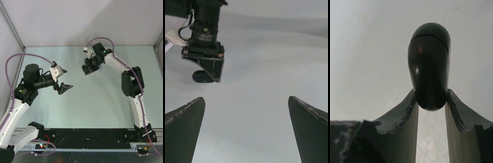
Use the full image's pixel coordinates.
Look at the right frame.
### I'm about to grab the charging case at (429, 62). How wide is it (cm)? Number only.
2.4

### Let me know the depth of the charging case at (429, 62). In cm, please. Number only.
9.1

